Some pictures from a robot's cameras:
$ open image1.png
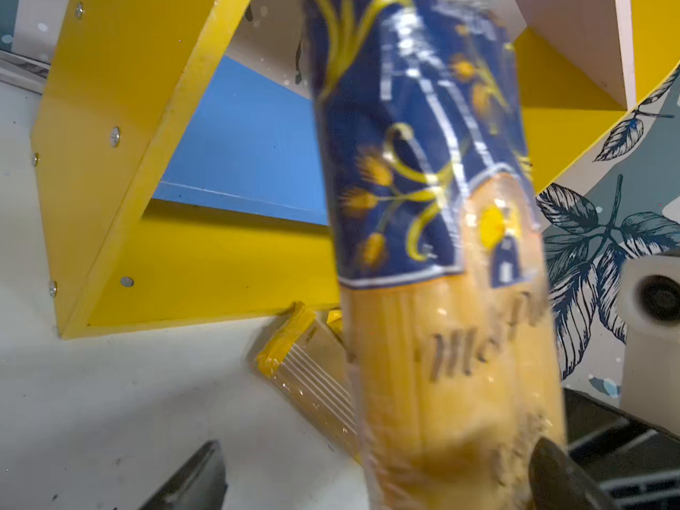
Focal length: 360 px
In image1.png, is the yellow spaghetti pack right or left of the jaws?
Right
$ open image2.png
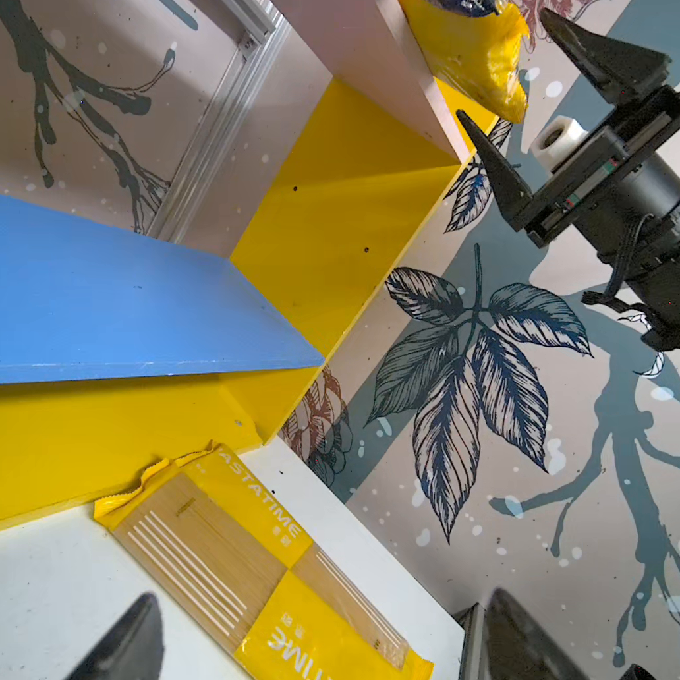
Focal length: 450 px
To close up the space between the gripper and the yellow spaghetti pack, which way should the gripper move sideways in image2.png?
Left
